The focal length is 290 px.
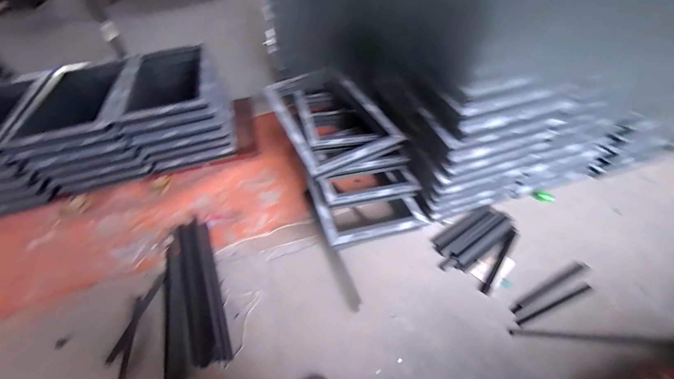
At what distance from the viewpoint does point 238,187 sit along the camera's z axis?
201.8 cm

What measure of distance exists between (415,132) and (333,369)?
48.95 inches

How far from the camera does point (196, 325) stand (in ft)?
4.68

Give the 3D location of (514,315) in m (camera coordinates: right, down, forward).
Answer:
(0.849, 0.604, 1.389)

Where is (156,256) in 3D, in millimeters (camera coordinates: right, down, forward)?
(-1050, 391, 1690)

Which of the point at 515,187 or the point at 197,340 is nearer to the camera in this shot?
the point at 197,340

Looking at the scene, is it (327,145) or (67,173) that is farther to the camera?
(67,173)

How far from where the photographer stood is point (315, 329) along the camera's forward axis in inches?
54.36

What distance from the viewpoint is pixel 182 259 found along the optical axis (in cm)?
166.1

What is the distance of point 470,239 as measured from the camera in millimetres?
1597

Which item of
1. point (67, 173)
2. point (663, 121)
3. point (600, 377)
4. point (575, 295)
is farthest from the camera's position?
point (67, 173)

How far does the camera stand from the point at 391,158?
1655 mm

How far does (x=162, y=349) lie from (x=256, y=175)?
113.0 cm

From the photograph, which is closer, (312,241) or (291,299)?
(291,299)

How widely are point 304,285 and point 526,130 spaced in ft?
4.28

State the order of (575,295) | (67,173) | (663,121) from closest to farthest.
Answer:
(575,295) < (663,121) < (67,173)

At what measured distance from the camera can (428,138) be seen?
1535mm

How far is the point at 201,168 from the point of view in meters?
2.04

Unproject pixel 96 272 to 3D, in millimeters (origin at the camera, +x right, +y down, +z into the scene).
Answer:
(-1557, 539, 1884)

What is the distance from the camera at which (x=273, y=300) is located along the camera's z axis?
4.912 feet

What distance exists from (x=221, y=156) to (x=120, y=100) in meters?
0.67

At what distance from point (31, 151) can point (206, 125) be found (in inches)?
37.95

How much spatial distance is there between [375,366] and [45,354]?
1.62m
